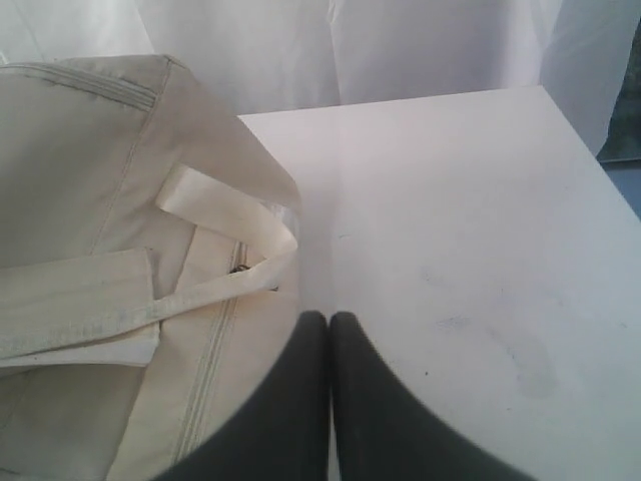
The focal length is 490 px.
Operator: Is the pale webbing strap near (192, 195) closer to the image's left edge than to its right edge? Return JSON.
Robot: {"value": "yes"}
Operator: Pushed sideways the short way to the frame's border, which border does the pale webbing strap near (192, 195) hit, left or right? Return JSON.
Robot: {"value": "left"}
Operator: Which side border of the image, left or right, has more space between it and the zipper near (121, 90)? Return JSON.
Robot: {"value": "right"}
